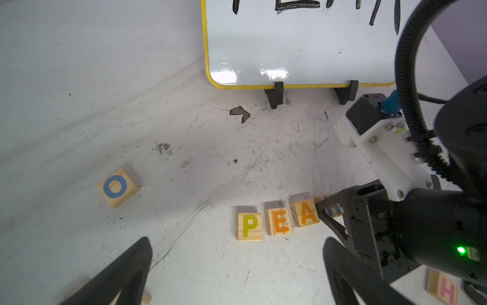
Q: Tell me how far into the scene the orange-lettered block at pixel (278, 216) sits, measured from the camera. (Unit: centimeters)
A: approx. 21.8 cm
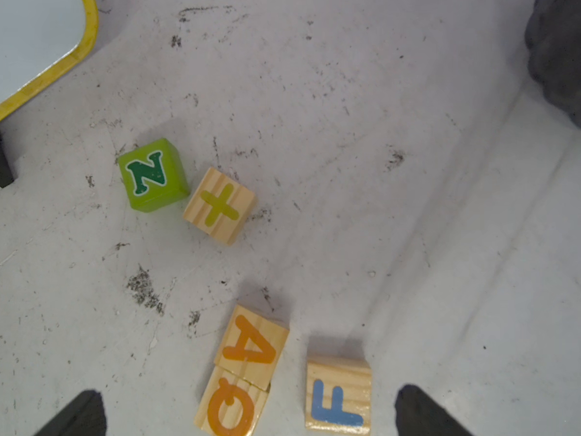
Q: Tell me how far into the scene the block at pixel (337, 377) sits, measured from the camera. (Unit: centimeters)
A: approx. 15.6 cm
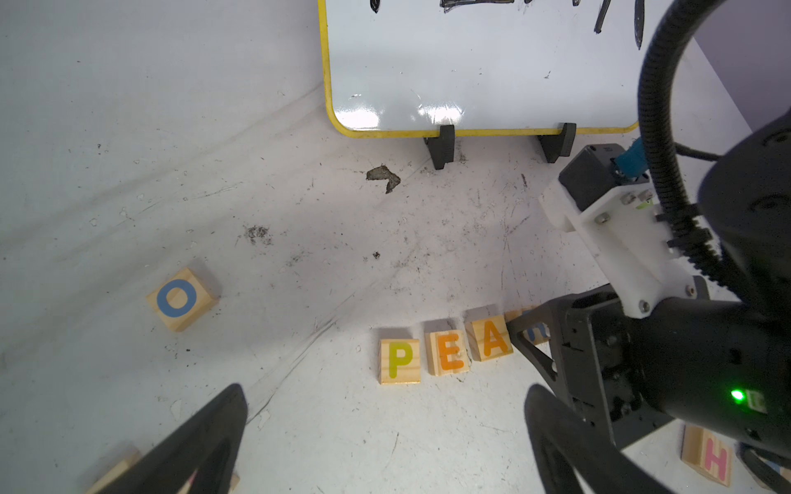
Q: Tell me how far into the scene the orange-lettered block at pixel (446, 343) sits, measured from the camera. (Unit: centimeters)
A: approx. 21.8 cm
